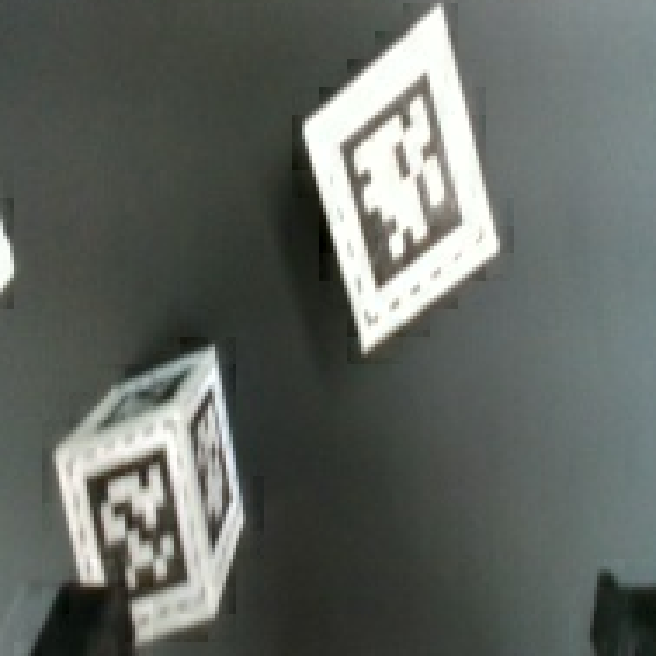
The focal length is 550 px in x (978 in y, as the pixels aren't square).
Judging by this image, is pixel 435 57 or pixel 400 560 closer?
pixel 435 57

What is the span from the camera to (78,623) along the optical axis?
74mm

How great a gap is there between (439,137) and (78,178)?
0.098 metres

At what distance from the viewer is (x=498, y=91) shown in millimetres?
139

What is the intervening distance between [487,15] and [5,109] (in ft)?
0.418

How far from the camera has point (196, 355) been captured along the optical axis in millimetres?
151

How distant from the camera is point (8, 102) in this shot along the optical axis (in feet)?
0.484

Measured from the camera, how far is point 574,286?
0.144 meters

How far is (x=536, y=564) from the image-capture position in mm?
154

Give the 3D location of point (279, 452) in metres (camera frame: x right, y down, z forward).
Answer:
(-0.014, 0.020, 0.155)

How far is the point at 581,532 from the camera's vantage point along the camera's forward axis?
0.499ft

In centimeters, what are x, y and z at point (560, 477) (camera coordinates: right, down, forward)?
(6.4, 2.3, 15.1)

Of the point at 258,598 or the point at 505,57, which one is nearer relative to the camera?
the point at 505,57

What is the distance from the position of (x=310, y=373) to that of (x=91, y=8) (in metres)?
0.079

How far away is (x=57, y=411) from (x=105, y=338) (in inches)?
0.78

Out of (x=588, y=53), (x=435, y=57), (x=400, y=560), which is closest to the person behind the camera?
(x=435, y=57)

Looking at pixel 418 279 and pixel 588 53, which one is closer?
pixel 418 279

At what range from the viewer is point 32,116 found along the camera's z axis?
14.8 cm

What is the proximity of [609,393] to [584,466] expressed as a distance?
0.013 metres

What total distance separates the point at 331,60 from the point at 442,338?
0.166 ft

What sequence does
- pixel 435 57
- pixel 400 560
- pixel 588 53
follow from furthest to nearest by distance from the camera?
1. pixel 400 560
2. pixel 588 53
3. pixel 435 57

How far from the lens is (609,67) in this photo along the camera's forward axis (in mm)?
136

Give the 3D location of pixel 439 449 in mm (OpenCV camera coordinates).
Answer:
(31, 19, 152)
